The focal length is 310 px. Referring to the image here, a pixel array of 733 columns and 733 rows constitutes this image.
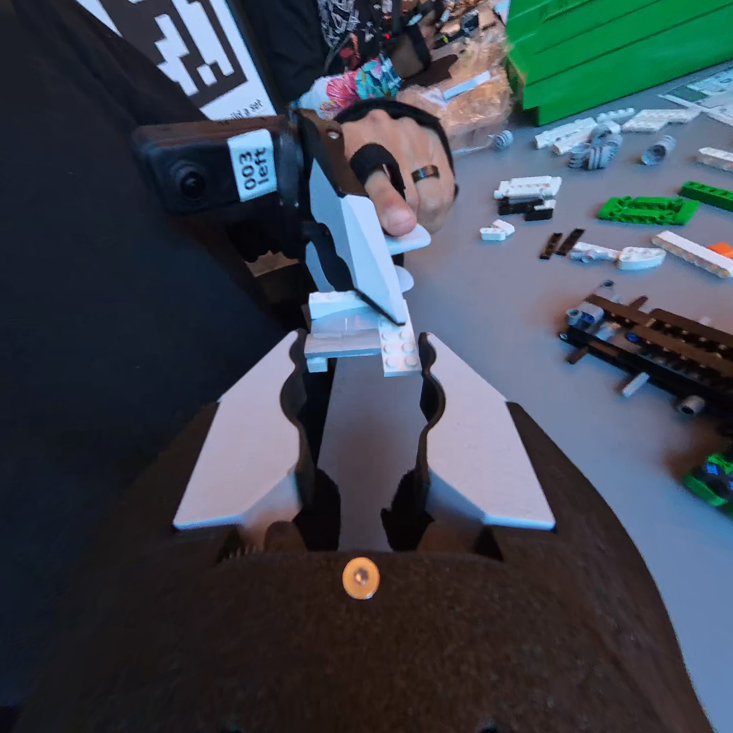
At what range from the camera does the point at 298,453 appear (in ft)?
0.248

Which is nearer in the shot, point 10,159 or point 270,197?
point 10,159

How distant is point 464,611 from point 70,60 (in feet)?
1.238

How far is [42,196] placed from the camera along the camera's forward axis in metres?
0.179

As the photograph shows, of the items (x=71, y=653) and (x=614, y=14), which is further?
(x=614, y=14)

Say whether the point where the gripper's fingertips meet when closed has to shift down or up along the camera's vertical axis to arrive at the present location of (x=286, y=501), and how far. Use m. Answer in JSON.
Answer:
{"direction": "down", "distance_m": 0.046}

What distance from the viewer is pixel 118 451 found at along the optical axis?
19.2 centimetres

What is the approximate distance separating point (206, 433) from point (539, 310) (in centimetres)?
23.6

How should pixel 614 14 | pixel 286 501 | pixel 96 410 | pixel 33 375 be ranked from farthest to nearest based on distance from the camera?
pixel 614 14 → pixel 96 410 → pixel 33 375 → pixel 286 501

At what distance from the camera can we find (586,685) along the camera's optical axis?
3.9 cm

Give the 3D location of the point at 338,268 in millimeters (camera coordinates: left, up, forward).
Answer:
(17, 59, 184)

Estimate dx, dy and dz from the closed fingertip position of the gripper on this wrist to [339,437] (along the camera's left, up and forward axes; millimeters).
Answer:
(19, -68, 78)

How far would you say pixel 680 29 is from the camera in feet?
1.001

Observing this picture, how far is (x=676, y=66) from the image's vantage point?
32.8 cm

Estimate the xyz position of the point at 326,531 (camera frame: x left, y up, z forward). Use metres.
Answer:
(0.025, -0.104, 0.193)

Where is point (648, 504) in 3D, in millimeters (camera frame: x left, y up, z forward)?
(-134, -66, 146)

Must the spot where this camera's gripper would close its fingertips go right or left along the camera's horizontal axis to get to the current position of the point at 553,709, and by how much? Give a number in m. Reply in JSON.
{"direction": "right", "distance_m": 0.024}

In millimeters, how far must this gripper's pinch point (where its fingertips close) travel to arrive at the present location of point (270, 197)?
279

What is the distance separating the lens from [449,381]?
100mm

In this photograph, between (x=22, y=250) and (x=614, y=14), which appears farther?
(x=614, y=14)

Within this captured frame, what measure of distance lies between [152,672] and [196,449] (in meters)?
0.044

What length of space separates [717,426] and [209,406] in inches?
8.62

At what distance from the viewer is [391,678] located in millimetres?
40

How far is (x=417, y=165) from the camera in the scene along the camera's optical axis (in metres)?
0.193

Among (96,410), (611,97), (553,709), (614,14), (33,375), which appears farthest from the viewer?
(611,97)

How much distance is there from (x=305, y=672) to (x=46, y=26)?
389 millimetres

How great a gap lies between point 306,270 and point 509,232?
0.250 m
